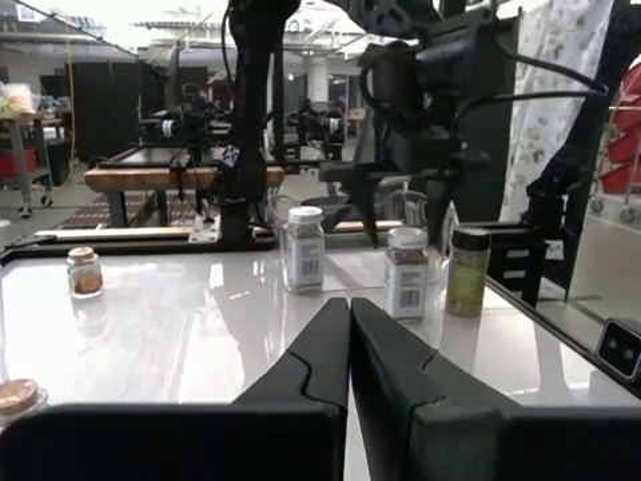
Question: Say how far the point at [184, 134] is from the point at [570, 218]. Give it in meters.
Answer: They're about 1.51 meters apart.

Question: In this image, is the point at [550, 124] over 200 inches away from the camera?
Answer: No.

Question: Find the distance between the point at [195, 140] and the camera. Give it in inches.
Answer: 74 inches, roughly.

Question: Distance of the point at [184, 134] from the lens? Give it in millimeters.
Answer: About 1842 millimeters from the camera.

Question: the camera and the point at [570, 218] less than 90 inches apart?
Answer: Yes.

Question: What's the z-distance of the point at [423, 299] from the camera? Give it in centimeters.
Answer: Somewhere near 52 centimeters.

